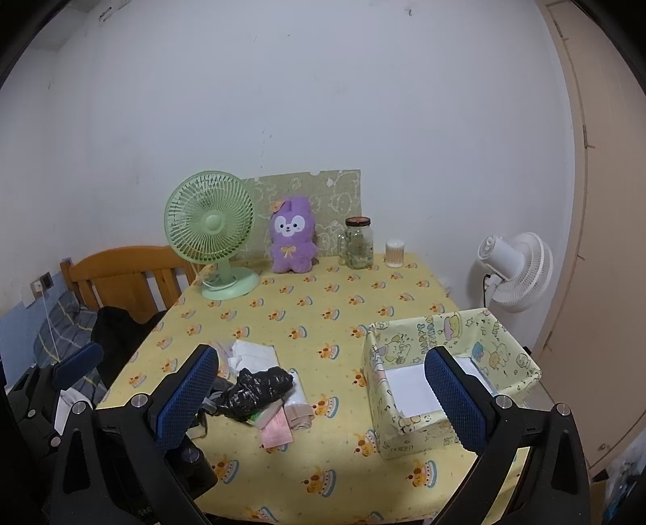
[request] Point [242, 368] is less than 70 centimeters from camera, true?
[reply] Yes
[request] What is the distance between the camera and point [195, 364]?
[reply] Maybe 9 centimeters.
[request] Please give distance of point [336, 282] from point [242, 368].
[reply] They're about 38 centimeters apart.
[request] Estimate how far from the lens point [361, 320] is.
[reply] 50 centimeters from the camera.
